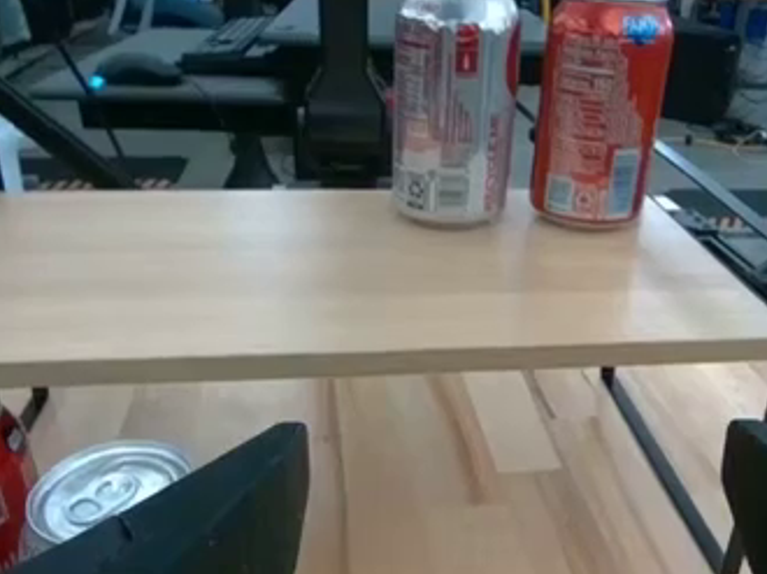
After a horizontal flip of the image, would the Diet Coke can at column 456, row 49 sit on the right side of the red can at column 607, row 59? yes
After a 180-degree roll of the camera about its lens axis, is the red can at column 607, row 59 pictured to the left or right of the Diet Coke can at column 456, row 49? left
